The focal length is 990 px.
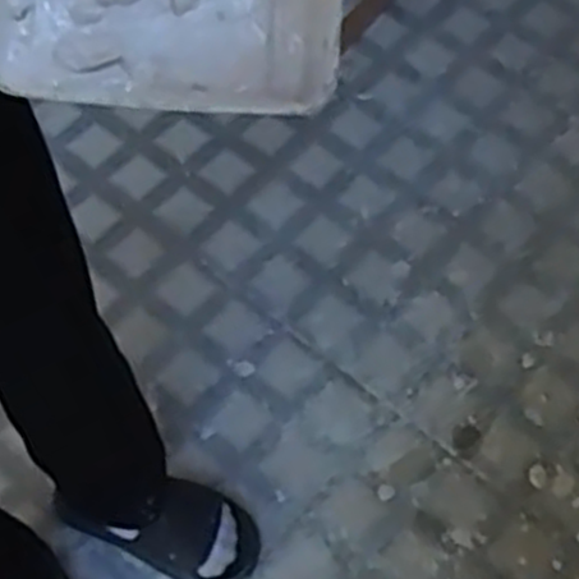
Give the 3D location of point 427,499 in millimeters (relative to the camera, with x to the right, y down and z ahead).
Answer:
(182, 277, 1316)

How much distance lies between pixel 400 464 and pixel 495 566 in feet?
0.581

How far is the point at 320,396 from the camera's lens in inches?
54.63

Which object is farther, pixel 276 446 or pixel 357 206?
pixel 357 206

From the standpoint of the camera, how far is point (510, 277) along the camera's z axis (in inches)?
57.65

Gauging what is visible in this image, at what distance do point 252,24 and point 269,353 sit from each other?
93.4cm

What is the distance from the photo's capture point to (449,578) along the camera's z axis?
1.264m

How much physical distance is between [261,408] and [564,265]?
504 mm

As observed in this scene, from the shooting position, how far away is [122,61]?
0.494 metres

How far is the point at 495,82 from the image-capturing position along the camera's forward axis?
1632 millimetres

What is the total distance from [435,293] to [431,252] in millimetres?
71

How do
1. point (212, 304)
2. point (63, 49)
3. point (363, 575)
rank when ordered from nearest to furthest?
point (63, 49), point (363, 575), point (212, 304)

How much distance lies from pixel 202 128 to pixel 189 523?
65.7cm

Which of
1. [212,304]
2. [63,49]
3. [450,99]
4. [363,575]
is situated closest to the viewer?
[63,49]

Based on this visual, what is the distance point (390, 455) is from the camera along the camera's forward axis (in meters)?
1.345

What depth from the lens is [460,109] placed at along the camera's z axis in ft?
5.320

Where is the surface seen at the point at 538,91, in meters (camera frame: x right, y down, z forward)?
(0.410, -0.326, 1.638)

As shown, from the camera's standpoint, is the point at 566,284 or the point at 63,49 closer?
the point at 63,49

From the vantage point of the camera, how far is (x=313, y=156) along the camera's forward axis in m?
1.595

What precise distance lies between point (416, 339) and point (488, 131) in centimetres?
39.2

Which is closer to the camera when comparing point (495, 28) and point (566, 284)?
point (566, 284)

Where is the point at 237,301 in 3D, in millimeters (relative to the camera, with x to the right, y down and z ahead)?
(-77, 17, 1468)

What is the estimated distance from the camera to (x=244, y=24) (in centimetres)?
51.4
